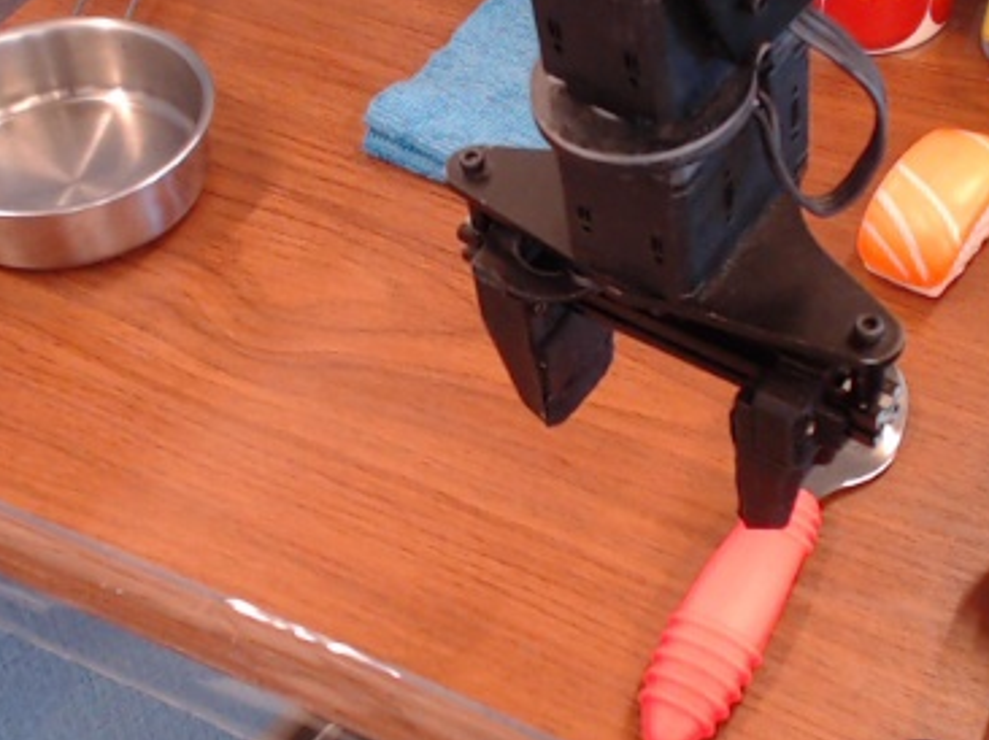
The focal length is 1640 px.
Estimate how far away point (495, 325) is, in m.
0.357
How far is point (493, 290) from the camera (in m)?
0.346
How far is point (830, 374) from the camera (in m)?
0.312
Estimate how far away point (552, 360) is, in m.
0.362
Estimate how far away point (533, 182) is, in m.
0.337
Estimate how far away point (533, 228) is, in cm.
32.9
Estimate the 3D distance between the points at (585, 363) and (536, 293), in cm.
3.9
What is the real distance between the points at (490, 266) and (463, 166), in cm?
2.2
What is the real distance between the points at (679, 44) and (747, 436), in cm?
9.3
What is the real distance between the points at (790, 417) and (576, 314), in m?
0.068
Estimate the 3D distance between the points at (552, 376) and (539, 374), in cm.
0.5
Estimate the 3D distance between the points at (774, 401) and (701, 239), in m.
0.036
